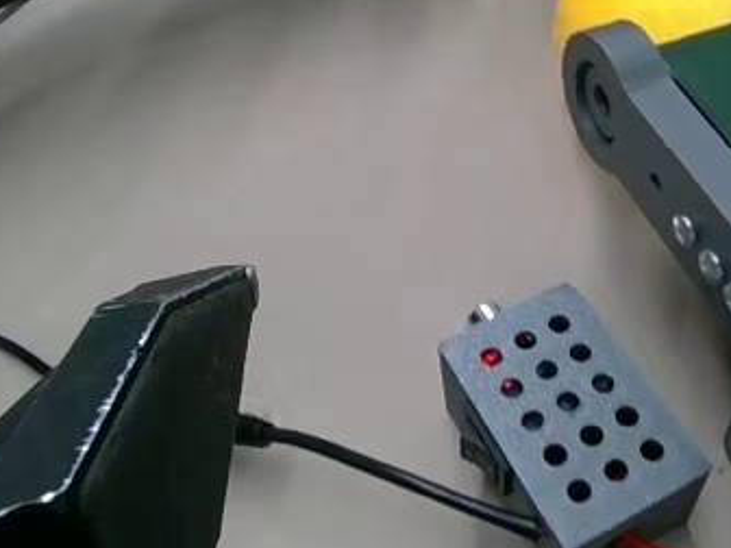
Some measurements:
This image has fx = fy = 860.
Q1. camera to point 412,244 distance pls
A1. approximately 26.8 cm

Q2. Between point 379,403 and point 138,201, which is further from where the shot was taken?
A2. point 138,201

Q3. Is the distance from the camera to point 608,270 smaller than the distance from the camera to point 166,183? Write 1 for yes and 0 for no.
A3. 1

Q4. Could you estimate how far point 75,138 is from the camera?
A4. approximately 31.5 cm

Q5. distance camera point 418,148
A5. approximately 29.3 cm

